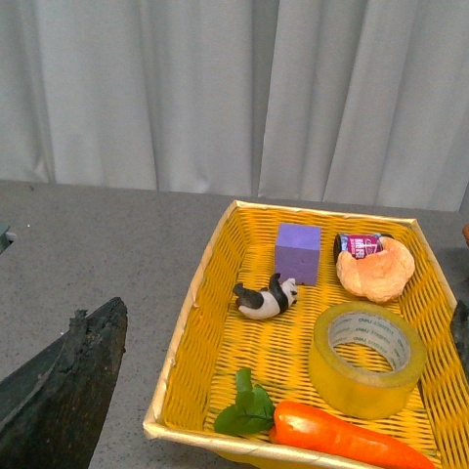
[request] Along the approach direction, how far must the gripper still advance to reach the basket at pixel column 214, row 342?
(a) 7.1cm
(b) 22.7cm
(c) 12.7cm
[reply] b
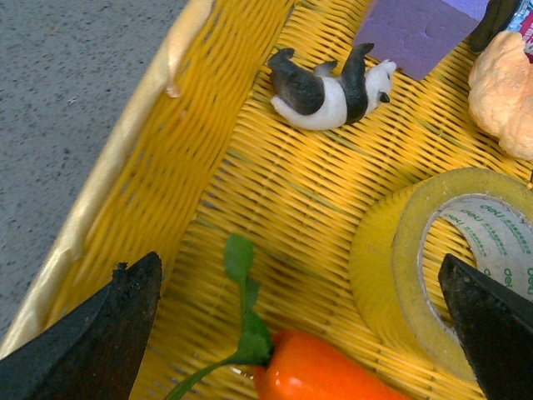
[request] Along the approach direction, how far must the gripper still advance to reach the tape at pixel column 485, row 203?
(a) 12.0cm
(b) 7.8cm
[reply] b
